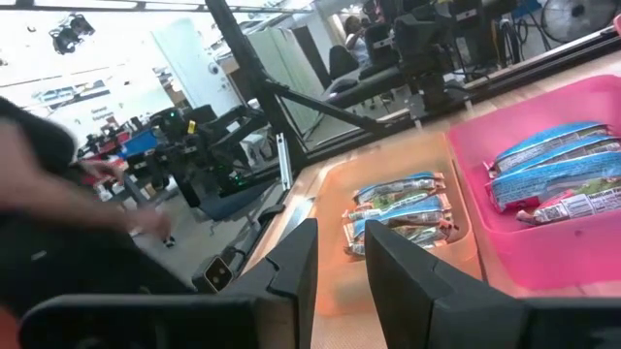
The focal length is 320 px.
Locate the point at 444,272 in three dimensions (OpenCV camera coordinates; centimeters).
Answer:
(2.9, 2.1, 6.7)

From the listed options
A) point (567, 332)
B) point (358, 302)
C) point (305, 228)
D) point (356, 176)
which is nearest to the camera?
point (567, 332)

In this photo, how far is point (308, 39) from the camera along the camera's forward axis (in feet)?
15.434

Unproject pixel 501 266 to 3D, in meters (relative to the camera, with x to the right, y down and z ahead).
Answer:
(0.173, 0.082, 0.284)

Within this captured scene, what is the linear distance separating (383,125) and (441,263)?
683 mm

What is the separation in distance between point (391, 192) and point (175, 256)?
9.450 ft

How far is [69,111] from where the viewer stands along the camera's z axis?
13.790 ft

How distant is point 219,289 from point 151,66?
495.8 centimetres

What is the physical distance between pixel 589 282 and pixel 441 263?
244mm

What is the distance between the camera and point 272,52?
4.259m

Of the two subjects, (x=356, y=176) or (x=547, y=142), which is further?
(x=356, y=176)

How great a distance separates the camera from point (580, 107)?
0.384 metres

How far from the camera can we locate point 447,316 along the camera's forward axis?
0.053 m

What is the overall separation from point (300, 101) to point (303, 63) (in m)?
4.165

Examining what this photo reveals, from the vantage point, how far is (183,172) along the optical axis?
2.474 ft

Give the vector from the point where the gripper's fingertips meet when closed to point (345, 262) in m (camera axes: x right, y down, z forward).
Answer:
(0.033, 0.089, 0.286)

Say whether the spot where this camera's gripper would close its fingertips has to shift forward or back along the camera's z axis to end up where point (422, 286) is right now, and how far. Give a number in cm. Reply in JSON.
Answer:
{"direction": "back", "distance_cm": 4.7}

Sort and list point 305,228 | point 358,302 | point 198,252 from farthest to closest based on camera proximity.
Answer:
point 198,252 > point 358,302 > point 305,228

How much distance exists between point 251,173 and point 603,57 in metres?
0.813

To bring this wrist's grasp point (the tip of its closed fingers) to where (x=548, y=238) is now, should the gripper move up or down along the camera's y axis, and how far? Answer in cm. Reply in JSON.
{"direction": "down", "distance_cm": 2.5}

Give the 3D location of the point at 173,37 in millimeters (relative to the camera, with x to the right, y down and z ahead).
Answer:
(-1704, -1717, 3860)

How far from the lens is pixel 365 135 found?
29.56 inches

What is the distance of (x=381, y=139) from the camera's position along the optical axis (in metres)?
0.732

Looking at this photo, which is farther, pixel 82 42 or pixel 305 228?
pixel 82 42

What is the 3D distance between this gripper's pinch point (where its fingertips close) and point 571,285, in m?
0.235

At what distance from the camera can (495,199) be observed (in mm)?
342

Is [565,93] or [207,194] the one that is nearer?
[565,93]
